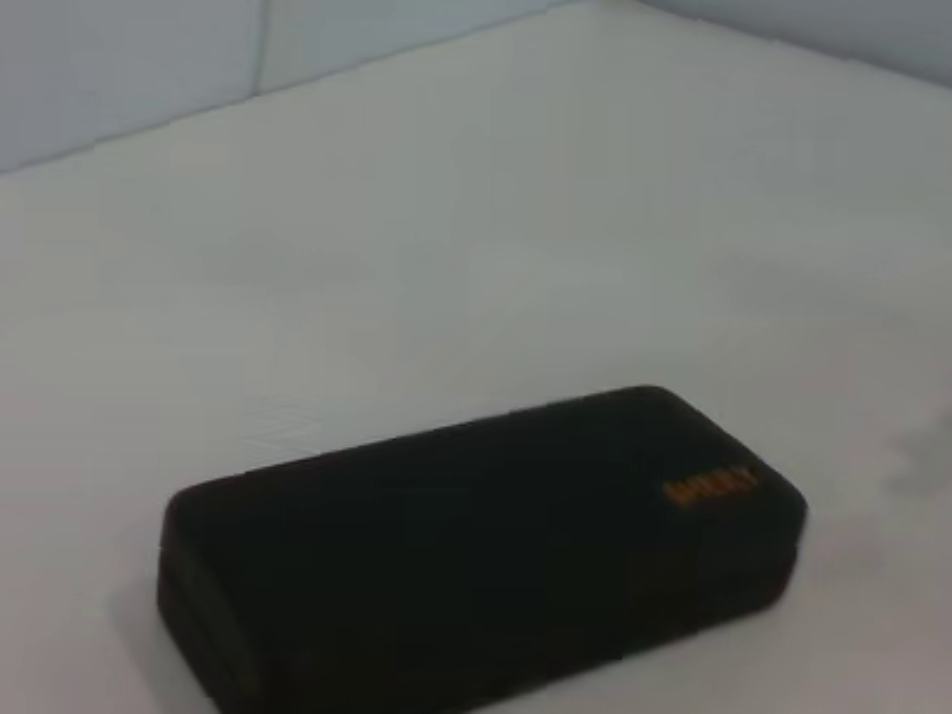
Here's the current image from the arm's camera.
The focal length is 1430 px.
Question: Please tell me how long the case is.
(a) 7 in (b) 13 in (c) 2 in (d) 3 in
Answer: a

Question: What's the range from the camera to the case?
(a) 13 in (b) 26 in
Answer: a

